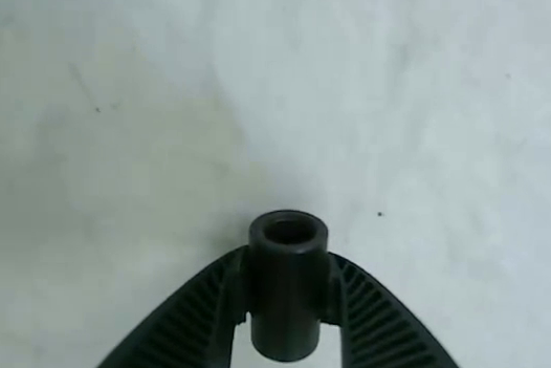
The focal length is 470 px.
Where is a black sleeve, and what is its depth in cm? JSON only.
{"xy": [287, 286], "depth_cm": 11.9}
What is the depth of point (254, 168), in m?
0.133
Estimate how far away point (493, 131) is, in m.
0.136
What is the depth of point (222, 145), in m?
0.130
